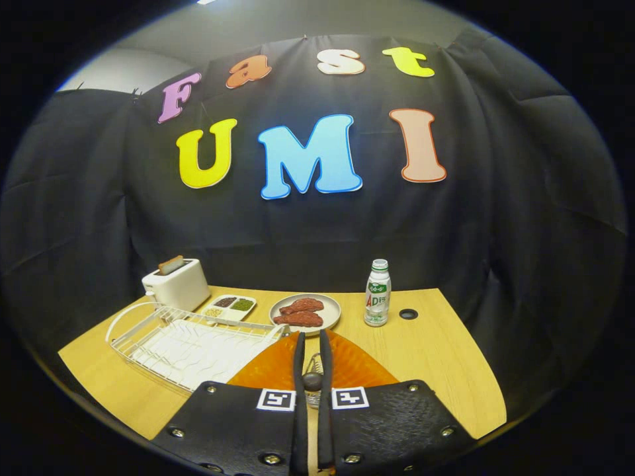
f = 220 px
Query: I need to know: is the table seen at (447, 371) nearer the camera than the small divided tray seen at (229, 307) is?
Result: yes
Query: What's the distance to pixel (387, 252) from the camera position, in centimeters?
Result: The depth is 67.4 centimetres.
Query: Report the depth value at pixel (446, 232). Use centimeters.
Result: 63.7 centimetres.
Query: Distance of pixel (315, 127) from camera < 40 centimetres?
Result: no
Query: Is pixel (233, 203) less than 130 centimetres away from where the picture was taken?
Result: yes
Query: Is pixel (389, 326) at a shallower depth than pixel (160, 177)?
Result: yes
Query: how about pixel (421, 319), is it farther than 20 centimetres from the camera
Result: yes
